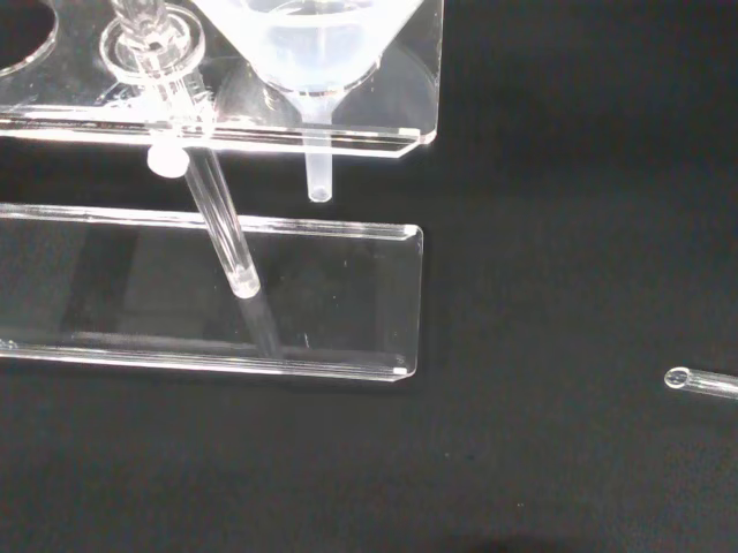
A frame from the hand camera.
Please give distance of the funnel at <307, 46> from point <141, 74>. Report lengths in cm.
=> 7
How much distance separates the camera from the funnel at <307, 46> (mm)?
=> 201
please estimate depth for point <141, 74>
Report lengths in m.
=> 0.24
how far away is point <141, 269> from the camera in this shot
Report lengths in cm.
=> 41
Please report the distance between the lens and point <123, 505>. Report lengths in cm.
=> 35
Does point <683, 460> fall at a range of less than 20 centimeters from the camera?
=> nope
